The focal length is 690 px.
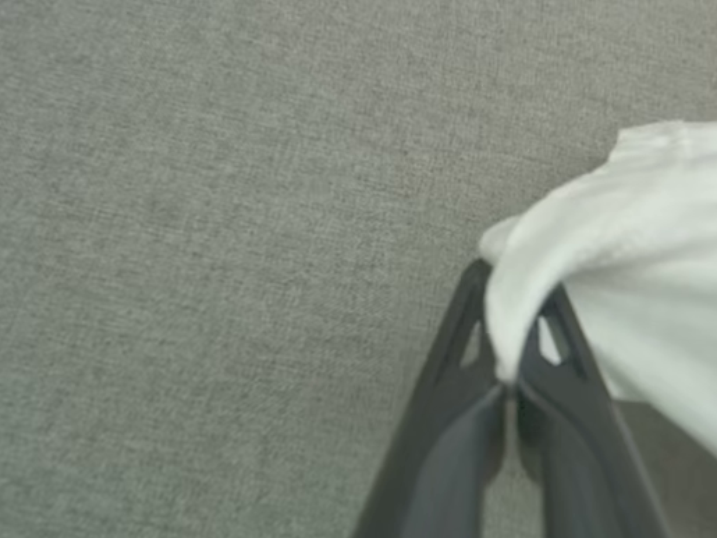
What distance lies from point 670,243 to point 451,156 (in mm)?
87

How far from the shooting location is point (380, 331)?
0.164 m

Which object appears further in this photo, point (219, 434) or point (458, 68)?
point (458, 68)

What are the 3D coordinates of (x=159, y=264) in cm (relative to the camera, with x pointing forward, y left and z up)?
(17.0, 4.6, 0.1)

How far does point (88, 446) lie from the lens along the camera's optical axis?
0.153 metres

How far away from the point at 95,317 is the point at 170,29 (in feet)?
0.291

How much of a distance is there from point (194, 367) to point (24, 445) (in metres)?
0.035

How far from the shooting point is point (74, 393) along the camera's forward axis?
157 mm

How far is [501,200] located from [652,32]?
9.5 cm

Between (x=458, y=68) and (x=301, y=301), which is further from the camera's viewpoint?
(x=458, y=68)

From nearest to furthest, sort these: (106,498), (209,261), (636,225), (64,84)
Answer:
(636,225) < (106,498) < (209,261) < (64,84)

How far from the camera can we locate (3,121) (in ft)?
0.608

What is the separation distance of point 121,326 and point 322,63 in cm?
9.1

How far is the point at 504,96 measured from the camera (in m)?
0.198

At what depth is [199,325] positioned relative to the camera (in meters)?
0.164

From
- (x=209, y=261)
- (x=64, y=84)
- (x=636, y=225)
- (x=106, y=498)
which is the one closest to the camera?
(x=636, y=225)

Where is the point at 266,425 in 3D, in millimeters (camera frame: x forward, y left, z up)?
(155, 19, -34)

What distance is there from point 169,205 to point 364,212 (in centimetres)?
4.7

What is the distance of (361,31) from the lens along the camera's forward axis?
20.7 centimetres

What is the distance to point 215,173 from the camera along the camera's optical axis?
0.181 m

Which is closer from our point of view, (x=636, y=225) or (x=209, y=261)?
(x=636, y=225)

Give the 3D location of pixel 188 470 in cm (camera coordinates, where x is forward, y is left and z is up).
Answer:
(15.1, 3.4, -4.2)

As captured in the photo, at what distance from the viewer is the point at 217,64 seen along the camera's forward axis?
7.77 inches
